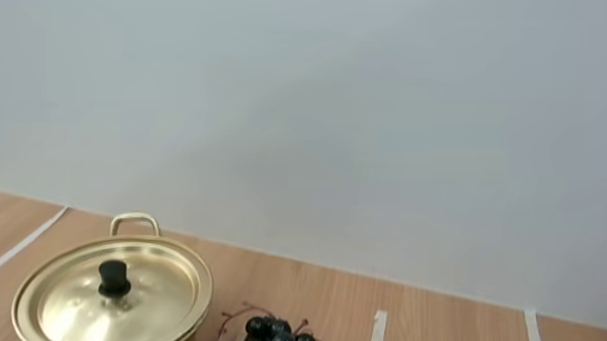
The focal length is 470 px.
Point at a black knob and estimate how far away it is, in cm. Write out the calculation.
Location: (113, 287)
Edges: (115, 260), (115, 297)
Apparent span = 297 - 260 = 37 px
Real span: about 3.2 cm
Depth = focal length * real span / apparent span = 470 * 3.2 / 37 = 40.6 cm
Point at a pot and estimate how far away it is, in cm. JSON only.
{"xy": [111, 313], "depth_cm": 39.1}
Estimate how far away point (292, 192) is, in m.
0.543
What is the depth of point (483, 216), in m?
0.491
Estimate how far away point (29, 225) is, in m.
0.621
